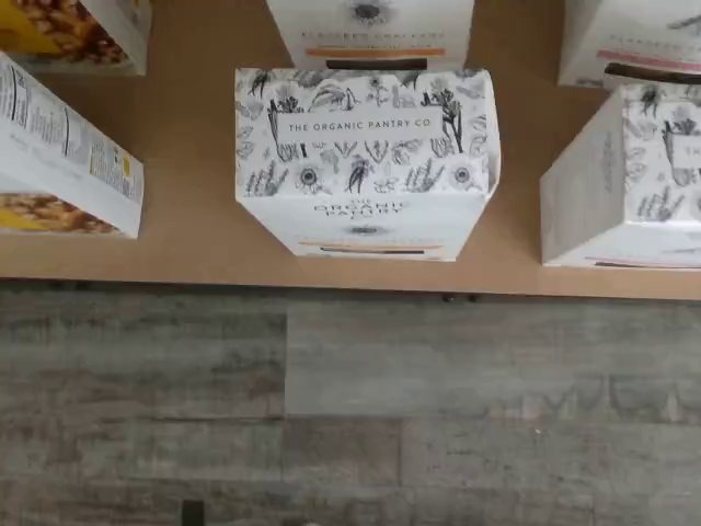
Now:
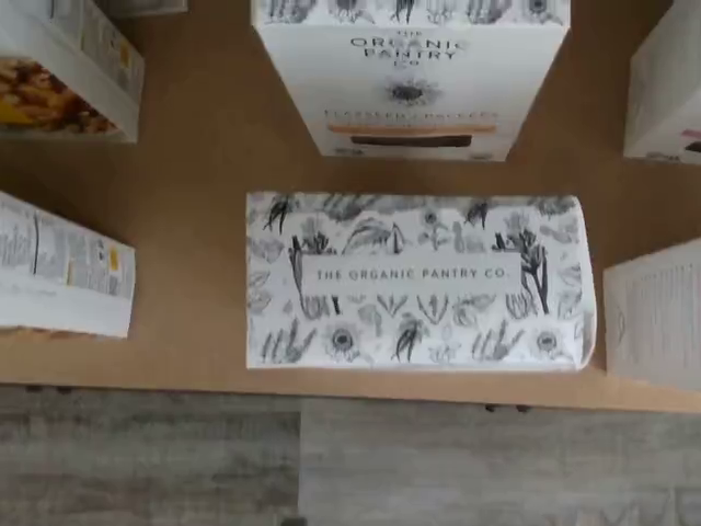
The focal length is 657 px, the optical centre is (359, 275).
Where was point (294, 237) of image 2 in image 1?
[271, 100]
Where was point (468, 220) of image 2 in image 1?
[403, 84]
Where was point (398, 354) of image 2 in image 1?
[350, 187]
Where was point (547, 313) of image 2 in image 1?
[461, 152]
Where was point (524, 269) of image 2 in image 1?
[444, 119]
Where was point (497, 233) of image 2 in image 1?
[425, 92]
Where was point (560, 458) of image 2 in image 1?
[509, 351]
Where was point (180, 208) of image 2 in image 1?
[182, 130]
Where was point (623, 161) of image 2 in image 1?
[558, 87]
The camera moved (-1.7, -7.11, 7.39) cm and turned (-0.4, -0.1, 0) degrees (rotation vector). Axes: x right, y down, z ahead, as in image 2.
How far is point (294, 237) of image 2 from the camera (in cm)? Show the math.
Same point in image 1: (271, 100)
Lens distortion: small
Without the rotation = (271, 100) rotated by (0.4, 0.1, 0) degrees = (272, 95)
Parallax in y = 95 - 237 = -142 px
Pixels from centre = 95 - 275 = -180 px
Depth = (focal length × move down - pixels from centre × move ahead) / parallax = (657 × (-7.11) - (-180) × 7.39) / (-142) = (-4671.27 - (-1330.2)) / (-142) = -3341.07 / (-142) = 23.5 cm
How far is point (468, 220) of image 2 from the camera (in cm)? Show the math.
Same point in image 1: (403, 84)
Lens distortion: small
Without the rotation = (403, 84) rotated by (0.4, 0.1, 0) degrees = (404, 79)
Parallax in y = 79 - 220 = -141 px
Pixels from centre = 79 - 275 = -196 px
Depth = (focal length × move down - pixels from centre × move ahead) / parallax = (657 × (-7.11) - (-196) × 7.39) / (-141) = (-4671.27 - (-1448.44)) / (-141) = -3222.83 / (-141) = 22.9 cm
